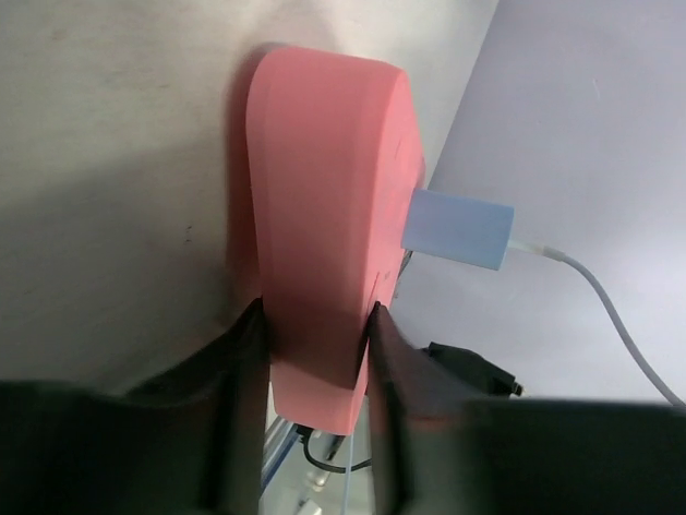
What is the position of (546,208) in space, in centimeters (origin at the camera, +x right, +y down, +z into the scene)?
(27.9, -6.7, 58.4)

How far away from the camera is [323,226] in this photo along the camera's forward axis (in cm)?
9.9

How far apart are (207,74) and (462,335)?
0.68 meters

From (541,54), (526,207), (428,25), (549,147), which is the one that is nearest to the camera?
(428,25)

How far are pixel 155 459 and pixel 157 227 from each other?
0.172 ft

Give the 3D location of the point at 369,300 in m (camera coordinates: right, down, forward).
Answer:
(0.007, 0.012, 0.122)

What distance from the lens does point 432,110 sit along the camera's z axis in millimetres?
353

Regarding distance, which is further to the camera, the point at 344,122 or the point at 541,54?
the point at 541,54

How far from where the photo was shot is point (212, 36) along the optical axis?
0.275ft

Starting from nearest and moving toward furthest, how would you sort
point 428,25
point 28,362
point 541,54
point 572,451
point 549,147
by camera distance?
1. point 572,451
2. point 28,362
3. point 428,25
4. point 541,54
5. point 549,147

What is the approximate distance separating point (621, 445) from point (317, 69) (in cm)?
8.1

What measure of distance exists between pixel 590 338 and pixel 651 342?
76 millimetres

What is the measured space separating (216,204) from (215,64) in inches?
1.37

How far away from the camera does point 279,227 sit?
4.03 inches

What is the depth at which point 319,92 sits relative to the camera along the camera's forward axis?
0.09 metres

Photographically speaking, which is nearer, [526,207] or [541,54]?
[541,54]

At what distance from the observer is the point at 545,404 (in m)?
0.03

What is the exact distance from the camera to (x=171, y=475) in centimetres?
6.0

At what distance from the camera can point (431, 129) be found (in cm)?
38.7

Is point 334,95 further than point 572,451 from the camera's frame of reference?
Yes

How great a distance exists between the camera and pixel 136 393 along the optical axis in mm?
72

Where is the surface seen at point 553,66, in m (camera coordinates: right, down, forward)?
(0.255, -0.232, 0.516)
